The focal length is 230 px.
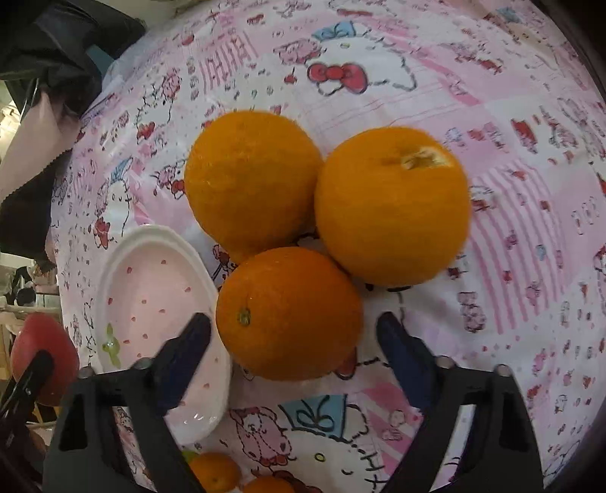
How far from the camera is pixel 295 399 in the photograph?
0.14 meters

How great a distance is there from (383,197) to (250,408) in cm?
16.6

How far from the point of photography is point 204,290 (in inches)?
6.46

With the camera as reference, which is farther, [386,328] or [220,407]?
[220,407]

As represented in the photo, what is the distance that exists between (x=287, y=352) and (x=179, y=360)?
43 mm

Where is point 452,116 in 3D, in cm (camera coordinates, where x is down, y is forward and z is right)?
(-9.8, 11.9, 11.5)

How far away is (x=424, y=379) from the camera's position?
0.203ft

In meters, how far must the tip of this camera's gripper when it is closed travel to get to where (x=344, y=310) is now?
0.04

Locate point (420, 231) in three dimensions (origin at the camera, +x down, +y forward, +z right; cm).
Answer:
(-0.8, 8.0, 4.9)

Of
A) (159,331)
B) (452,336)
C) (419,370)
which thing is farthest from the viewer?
(159,331)

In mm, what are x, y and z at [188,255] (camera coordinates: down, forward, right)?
(2, 161, -78)

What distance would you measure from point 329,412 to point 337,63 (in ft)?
0.90

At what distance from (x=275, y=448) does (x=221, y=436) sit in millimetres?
51

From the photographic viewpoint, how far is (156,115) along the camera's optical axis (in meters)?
0.25

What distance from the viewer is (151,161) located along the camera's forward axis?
0.732 feet

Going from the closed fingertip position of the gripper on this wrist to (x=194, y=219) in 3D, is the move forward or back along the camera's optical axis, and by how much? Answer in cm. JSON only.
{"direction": "forward", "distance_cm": 5.3}

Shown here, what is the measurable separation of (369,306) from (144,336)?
21.2cm

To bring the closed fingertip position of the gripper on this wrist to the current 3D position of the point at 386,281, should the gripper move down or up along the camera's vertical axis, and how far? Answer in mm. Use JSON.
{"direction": "up", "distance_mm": 23}

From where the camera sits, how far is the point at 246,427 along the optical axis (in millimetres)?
143

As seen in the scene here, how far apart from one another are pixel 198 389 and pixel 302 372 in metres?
0.12

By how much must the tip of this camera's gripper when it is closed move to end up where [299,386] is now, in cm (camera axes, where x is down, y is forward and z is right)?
(5.2, 0.7, 0.3)

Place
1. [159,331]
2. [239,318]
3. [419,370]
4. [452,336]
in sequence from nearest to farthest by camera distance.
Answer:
[419,370] < [239,318] < [452,336] < [159,331]

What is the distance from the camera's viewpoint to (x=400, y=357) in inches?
3.16

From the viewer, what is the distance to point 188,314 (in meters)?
0.18

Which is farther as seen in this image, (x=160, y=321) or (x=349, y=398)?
(x=160, y=321)

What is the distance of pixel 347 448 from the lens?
11.6cm
